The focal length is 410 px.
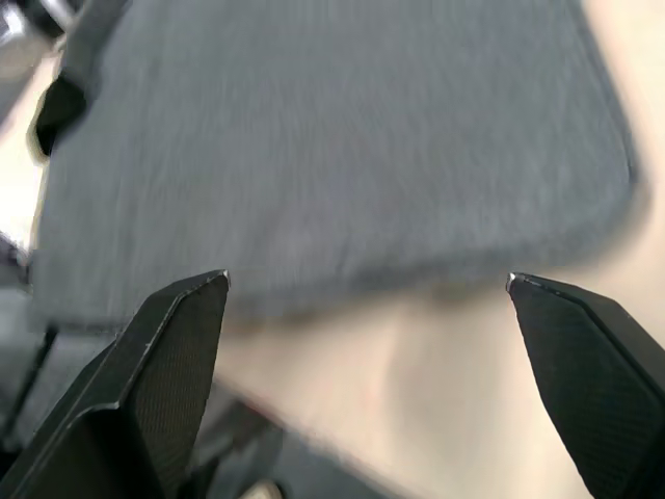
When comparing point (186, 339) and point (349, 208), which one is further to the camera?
point (349, 208)

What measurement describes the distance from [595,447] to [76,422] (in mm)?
82

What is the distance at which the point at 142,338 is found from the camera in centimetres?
6.5

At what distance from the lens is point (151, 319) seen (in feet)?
0.228

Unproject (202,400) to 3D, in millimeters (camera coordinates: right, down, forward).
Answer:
(-26, 31, 82)

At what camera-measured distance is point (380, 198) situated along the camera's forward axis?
5.97 inches

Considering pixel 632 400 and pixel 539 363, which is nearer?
pixel 632 400

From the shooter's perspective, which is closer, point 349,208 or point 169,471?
point 169,471

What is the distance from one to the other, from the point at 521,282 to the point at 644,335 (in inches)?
1.26

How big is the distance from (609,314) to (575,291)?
0.40 inches

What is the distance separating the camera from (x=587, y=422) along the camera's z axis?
71 mm

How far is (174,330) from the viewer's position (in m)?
0.070

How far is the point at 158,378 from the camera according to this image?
63mm

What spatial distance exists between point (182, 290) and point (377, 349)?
92 millimetres

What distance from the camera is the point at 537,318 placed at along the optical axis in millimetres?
89

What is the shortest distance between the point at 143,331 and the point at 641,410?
7.7 cm

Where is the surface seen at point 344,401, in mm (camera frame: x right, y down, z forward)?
(5, 60, 156)

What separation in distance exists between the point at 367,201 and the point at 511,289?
0.066 m

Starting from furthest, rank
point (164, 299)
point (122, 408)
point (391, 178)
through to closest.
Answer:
point (391, 178), point (164, 299), point (122, 408)

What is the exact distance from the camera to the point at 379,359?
0.497 feet

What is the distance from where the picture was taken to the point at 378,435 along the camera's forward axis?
5.69 inches

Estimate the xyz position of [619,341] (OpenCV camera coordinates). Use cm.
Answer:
(4.6, 1.5, 6.5)

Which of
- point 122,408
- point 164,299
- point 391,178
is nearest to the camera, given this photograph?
point 122,408
